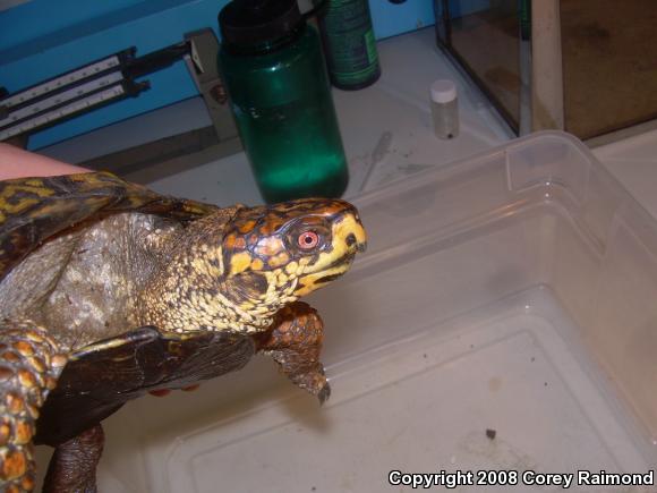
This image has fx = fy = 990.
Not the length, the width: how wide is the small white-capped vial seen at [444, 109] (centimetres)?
2.3 cm

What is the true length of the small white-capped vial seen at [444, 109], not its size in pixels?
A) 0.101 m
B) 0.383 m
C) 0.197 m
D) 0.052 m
D) 0.052 m

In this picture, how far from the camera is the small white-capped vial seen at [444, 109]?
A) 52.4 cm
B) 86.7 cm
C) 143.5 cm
B) 86.7 cm

